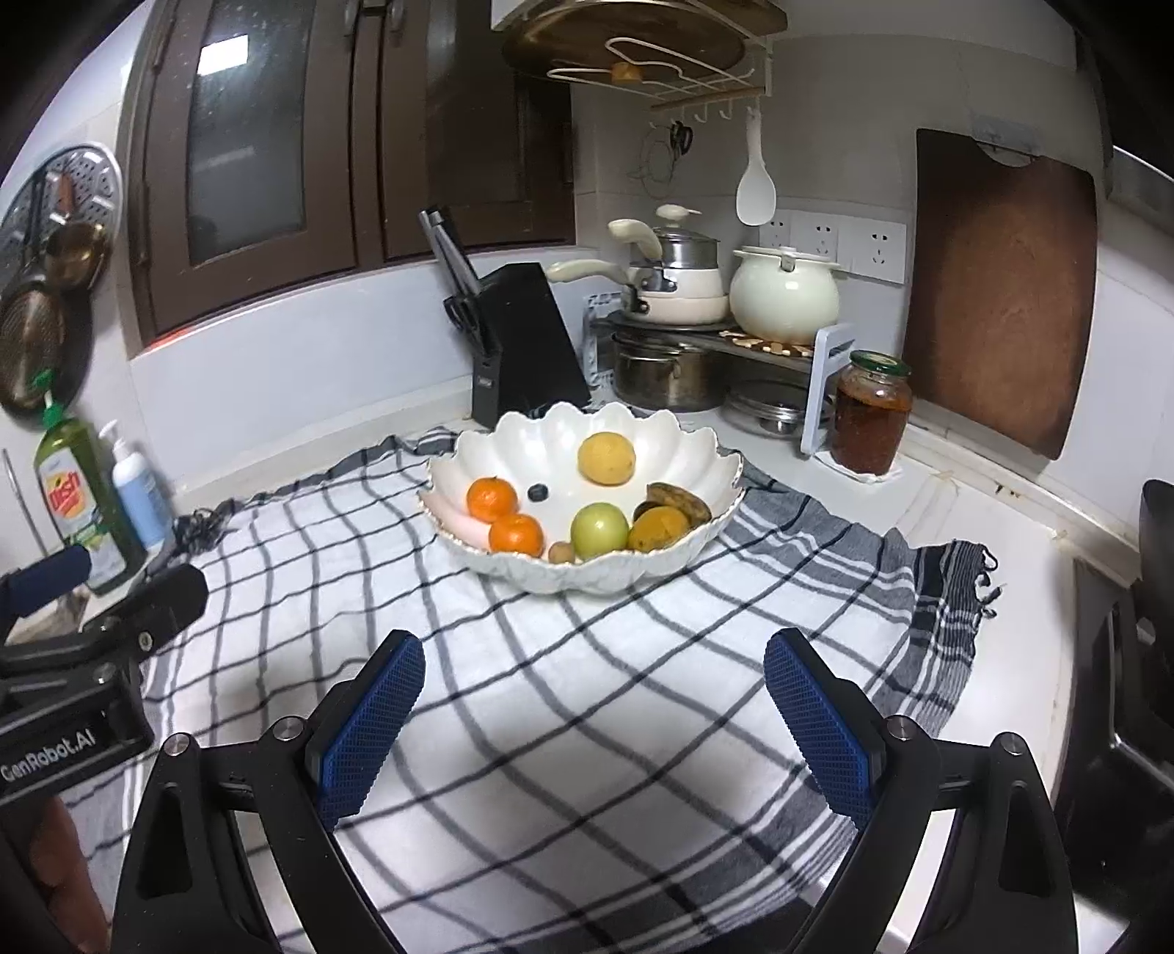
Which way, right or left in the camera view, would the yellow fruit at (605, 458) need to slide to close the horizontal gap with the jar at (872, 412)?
right
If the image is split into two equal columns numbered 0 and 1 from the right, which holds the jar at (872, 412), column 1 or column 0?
column 0
